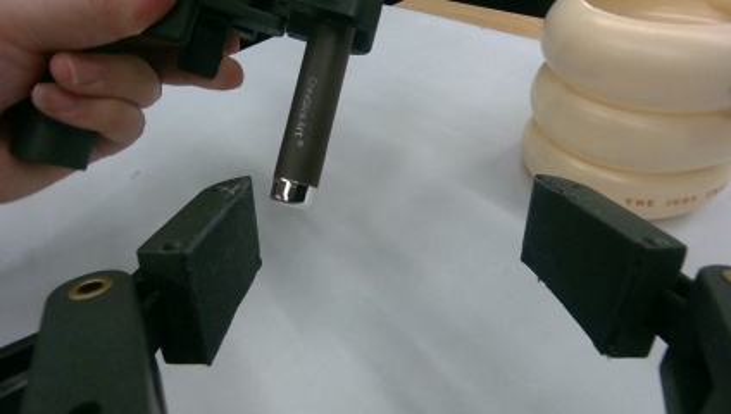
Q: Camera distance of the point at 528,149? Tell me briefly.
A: 21.9 cm or so.
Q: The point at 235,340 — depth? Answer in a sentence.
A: It's roughly 18.1 cm from the lens.
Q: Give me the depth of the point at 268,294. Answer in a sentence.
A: I'd estimate 19.8 cm.
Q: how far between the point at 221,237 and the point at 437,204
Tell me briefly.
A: Somewhere around 16.5 cm.
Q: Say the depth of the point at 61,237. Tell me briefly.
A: Somewhere near 25.0 cm.
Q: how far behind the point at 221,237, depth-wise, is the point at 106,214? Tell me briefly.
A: By about 17.9 cm.
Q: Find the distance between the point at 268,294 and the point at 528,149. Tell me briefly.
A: Best guess: 16.8 cm.
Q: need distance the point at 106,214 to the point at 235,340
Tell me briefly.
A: About 15.4 cm.
